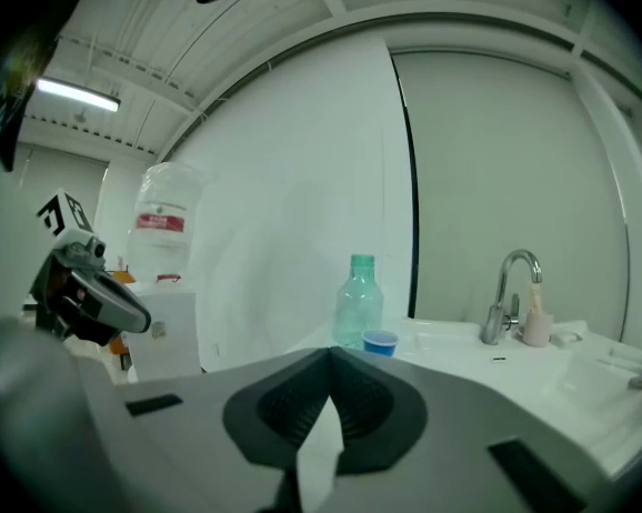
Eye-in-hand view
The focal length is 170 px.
what is distance of the cup located at (x=380, y=341) to the camera
a: 19.6 in
b: 11.2 in
b: 11.2 in
Checking: how far is the spot at (x=239, y=252) from my camera right now?
a: 33.3 in
b: 143.1 in
c: 69.0 in
a: 33.3 in
From the camera, how far is the spot at (x=280, y=243)?
a: 28.3 in
b: 13.5 in
a: 28.3 in
Of the spot at (x=470, y=213) and the spot at (x=206, y=240), which is a longer way from the camera?
a: the spot at (x=470, y=213)
b: the spot at (x=206, y=240)
b: the spot at (x=206, y=240)
How far is the spot at (x=349, y=192) from the cup located at (x=380, y=341)?
a: 19.8 in
b: 30.1 in
a: 19.8 in
Of the spot at (x=365, y=319) and the spot at (x=349, y=192), which lies nearer to the camera?
a: the spot at (x=365, y=319)
b: the spot at (x=349, y=192)
a: the spot at (x=365, y=319)
distance camera the spot at (x=418, y=182)
a: 23.6 in
b: 36.4 in
a: 23.6 in
How far is the spot at (x=470, y=213) away from the spot at (x=418, y=182)?
a: 9.5 in
b: 4.6 in
a: 9.5 in
